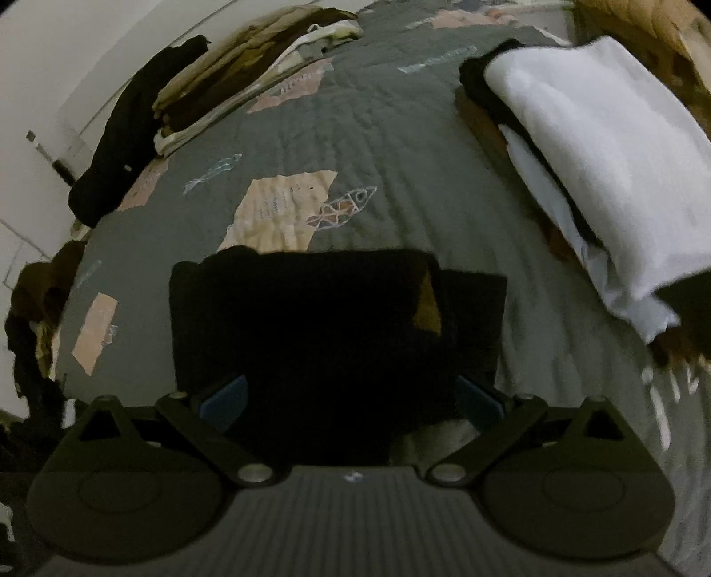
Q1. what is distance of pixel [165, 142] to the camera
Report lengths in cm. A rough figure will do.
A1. Somewhere near 84 cm.

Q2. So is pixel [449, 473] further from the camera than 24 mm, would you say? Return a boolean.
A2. true

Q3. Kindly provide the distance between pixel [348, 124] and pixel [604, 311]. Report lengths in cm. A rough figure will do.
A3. Estimated: 49 cm.

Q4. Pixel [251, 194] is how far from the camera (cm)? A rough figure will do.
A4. Around 54 cm.

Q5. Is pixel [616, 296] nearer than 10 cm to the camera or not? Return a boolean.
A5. false

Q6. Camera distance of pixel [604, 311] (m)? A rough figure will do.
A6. Estimated at 0.23 m.

